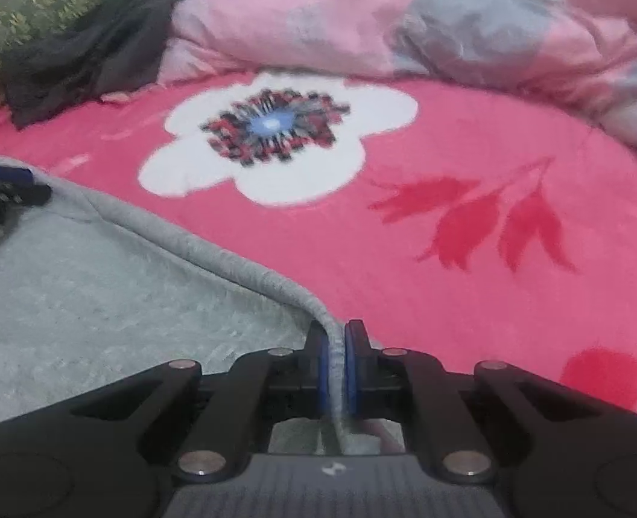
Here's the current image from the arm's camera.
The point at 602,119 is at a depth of 0.335 meters.
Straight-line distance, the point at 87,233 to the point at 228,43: 0.301 meters.
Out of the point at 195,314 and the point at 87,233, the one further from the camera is the point at 87,233.
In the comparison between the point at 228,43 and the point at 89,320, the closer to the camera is the point at 89,320.
